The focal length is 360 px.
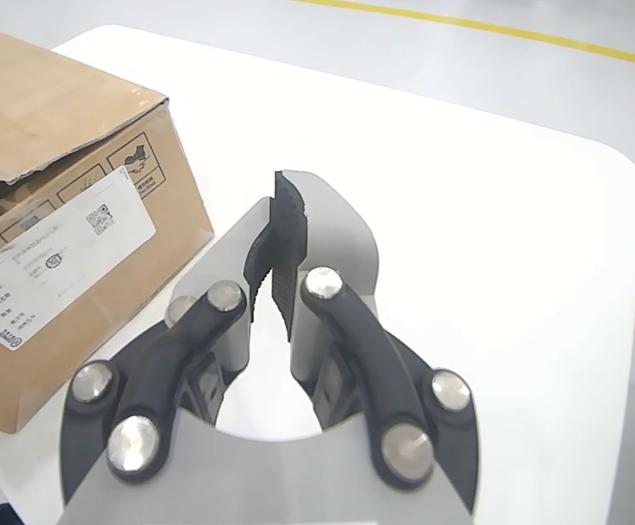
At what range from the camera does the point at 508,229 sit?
1.202ft

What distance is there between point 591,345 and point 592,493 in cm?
10.5

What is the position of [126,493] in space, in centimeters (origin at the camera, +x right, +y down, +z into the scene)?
(-2.8, 3.4, 5.6)

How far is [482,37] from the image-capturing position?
5.844 ft

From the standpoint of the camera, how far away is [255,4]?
6.895 feet

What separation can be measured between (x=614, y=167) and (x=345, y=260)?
45.7cm

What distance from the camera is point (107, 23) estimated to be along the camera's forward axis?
80.32 inches

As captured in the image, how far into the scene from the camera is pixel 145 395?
6.6 centimetres

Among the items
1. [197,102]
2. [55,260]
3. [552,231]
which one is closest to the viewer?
[55,260]

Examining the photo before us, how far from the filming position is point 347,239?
102mm

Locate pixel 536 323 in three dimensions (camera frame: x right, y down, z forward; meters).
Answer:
(0.176, 0.049, 0.317)

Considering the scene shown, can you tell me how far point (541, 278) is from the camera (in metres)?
0.338

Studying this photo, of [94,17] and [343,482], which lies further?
[94,17]

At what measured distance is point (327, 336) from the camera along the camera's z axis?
0.279ft

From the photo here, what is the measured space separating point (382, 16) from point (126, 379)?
7.875ft

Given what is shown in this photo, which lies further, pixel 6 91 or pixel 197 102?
pixel 197 102

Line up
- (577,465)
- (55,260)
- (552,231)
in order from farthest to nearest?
(552,231)
(577,465)
(55,260)

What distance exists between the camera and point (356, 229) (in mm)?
103

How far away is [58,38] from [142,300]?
104.87 inches

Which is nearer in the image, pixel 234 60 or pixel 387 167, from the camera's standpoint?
pixel 387 167

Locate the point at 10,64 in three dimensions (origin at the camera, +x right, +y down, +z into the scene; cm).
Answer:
(-27.7, -17.4, 26.9)

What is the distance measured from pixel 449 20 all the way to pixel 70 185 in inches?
91.23

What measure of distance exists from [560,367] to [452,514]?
29.2 cm
